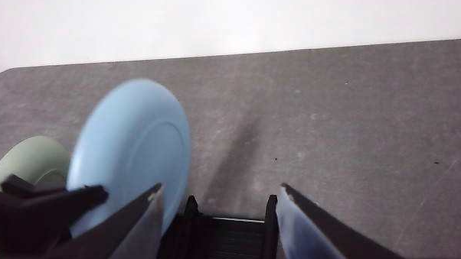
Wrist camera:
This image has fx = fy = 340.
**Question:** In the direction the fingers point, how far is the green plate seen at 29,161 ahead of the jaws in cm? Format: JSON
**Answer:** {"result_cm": 26.0}

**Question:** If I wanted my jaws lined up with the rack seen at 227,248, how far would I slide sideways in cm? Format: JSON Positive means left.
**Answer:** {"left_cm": -0.7}

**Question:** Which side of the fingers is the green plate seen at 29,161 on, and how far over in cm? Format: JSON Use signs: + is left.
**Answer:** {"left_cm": 23.1}

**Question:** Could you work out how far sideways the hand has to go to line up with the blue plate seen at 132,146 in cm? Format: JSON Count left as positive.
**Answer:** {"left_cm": 8.3}

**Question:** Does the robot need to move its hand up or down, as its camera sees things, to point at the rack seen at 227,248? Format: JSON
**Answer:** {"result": "down"}

